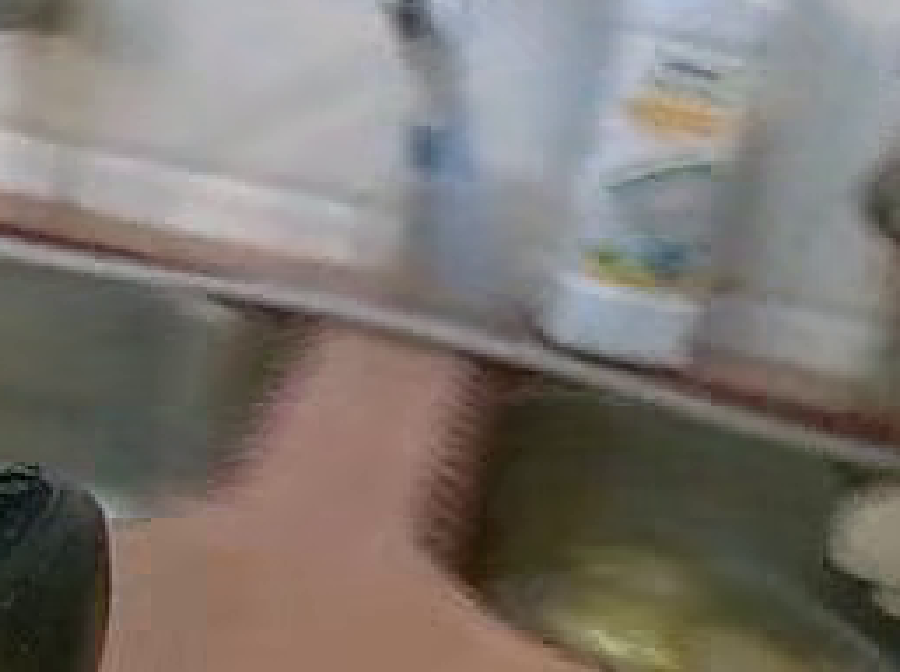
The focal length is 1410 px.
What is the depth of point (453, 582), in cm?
43.9
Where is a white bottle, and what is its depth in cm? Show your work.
Pixel: (674, 134)
Opposite edges: (604, 109), (739, 145)
Size in the image = sqrt((739 - 604)^2 + (145 - 109)^2) = 140 px
Actual size: about 6.6 cm
Depth = focal length * actual size / size in the image = 1410 * 6.6 / 140 = 66.5 cm
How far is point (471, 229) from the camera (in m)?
0.663
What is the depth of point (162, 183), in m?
0.778
